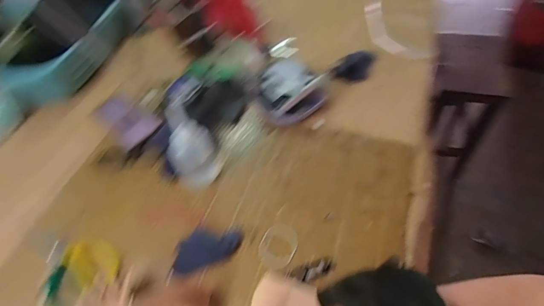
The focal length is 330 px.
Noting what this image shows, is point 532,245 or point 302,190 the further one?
point 532,245

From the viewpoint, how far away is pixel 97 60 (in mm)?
695

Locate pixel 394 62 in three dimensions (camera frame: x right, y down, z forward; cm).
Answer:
(26.8, -19.8, 71.0)

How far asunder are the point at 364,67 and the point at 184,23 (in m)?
0.410

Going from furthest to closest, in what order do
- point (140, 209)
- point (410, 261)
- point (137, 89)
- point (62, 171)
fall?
point (137, 89)
point (62, 171)
point (140, 209)
point (410, 261)

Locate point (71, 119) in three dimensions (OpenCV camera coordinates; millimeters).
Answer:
(-437, -73, 711)

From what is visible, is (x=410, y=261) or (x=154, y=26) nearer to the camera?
(x=410, y=261)

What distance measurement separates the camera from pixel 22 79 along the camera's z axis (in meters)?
0.676

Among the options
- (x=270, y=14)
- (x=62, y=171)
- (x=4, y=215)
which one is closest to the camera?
(x=4, y=215)

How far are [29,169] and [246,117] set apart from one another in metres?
0.455

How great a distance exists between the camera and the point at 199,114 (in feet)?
2.167

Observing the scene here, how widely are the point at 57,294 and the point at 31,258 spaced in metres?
0.132

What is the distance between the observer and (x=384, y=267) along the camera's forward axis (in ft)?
1.233

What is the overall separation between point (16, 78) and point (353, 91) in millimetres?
706

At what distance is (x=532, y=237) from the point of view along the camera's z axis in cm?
133.7

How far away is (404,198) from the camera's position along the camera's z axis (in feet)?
1.769

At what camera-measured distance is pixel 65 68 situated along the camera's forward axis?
0.684m

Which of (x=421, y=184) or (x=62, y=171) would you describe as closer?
(x=421, y=184)

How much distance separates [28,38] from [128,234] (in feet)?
1.578

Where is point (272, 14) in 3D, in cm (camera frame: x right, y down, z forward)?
(0.2, -42.6, 100.2)

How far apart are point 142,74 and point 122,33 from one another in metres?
0.097

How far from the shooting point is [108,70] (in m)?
0.718

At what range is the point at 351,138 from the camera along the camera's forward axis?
62.2 centimetres
